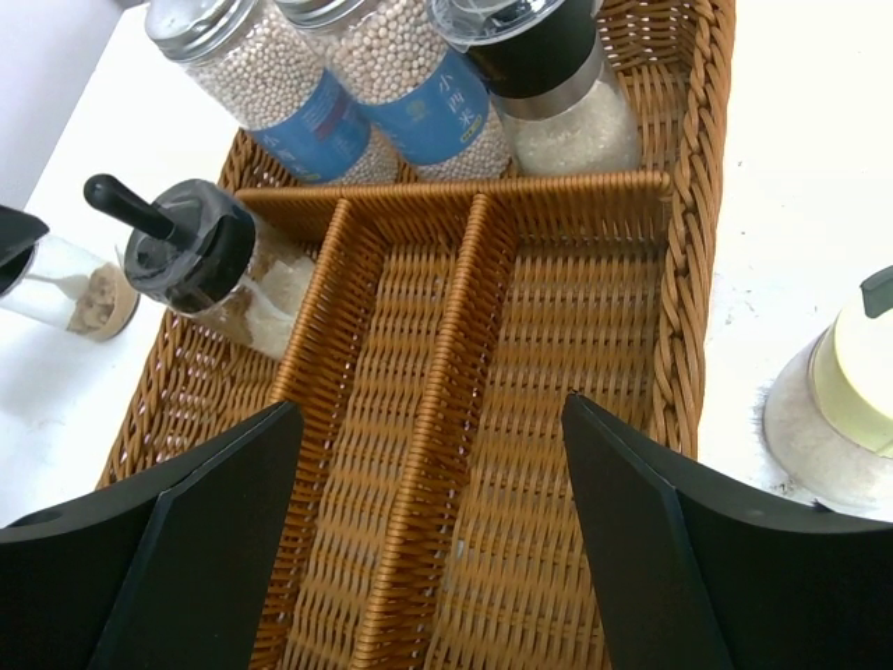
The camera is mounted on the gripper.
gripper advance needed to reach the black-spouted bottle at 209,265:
0.105 meters
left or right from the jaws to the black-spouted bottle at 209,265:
left
